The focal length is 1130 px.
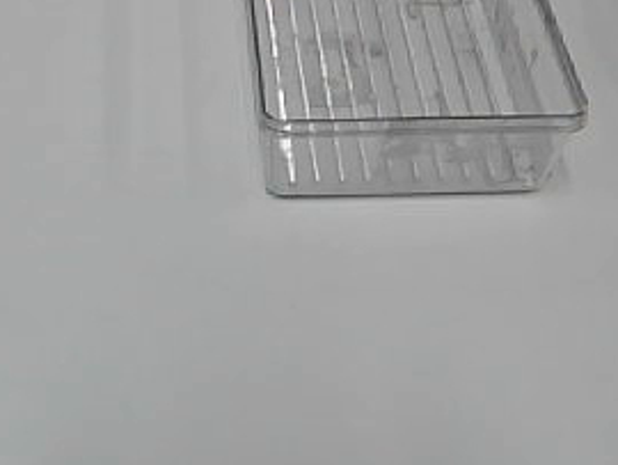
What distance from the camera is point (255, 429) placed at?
411mm

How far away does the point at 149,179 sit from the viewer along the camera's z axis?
19.08 inches

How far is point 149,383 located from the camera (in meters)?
0.42

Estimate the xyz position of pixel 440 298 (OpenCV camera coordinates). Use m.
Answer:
(0.053, 0.027, 0.459)

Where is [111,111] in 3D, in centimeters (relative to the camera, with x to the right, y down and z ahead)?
(-9.0, -5.6, 51.0)

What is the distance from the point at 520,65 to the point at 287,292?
16.9cm

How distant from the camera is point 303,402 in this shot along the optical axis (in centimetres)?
42.1

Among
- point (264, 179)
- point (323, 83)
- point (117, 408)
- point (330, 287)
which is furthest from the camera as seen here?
point (323, 83)

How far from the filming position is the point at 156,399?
0.41 m

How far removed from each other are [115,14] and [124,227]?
13.9cm

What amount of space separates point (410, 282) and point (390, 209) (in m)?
0.04

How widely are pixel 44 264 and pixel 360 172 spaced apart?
0.14 meters

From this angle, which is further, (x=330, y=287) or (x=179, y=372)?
(x=330, y=287)

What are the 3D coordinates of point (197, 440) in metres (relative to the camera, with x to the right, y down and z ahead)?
(-0.040, 0.075, 0.405)

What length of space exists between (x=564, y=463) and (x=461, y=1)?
0.26m

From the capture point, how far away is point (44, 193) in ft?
1.55

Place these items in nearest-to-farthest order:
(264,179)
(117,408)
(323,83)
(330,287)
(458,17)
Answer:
1. (117,408)
2. (330,287)
3. (264,179)
4. (323,83)
5. (458,17)

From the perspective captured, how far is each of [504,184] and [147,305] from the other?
0.17 metres

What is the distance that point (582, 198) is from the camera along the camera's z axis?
502 millimetres

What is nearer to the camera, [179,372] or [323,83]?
[179,372]

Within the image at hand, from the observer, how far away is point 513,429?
42.3cm

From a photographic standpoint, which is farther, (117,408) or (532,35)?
(532,35)

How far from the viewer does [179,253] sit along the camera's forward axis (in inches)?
18.13
